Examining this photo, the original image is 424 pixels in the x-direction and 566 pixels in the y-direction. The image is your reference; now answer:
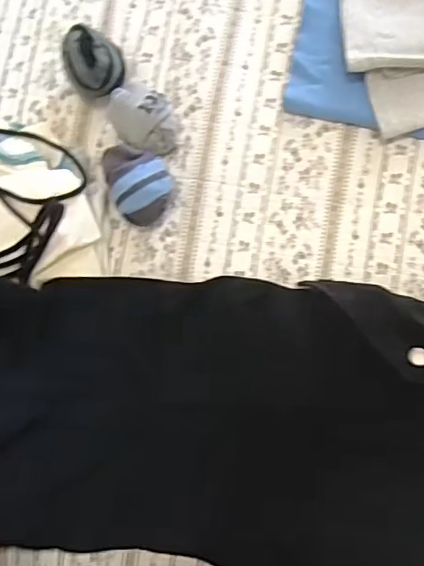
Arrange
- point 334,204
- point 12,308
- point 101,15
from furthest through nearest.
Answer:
point 101,15 > point 334,204 > point 12,308

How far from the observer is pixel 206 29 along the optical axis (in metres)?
0.598

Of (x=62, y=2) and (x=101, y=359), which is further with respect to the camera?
(x=62, y=2)

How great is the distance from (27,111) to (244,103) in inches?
9.84

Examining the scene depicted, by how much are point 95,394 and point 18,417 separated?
74 mm

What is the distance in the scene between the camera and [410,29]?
54.1 centimetres

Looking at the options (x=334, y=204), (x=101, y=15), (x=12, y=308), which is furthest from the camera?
(x=101, y=15)

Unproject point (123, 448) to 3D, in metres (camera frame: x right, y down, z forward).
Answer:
(-0.086, 0.163, 0.534)

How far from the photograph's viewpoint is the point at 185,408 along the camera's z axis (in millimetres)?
547

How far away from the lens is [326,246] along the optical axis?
0.565m

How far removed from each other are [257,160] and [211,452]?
30.9 cm

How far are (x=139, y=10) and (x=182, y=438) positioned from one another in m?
0.479

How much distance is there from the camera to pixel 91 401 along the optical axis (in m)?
0.537

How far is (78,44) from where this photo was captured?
0.544m

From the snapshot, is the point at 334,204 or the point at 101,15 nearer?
the point at 334,204

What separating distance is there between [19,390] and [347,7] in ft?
1.685

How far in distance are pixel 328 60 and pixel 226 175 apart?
0.163 meters

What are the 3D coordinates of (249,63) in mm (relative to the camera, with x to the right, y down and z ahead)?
(42, -243, 593)

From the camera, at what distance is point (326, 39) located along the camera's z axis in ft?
1.873

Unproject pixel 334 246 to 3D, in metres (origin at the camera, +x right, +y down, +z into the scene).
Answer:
(0.130, -0.039, 0.567)

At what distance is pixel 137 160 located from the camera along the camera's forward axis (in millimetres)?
553

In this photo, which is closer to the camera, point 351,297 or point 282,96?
point 351,297

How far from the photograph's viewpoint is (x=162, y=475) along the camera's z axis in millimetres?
533
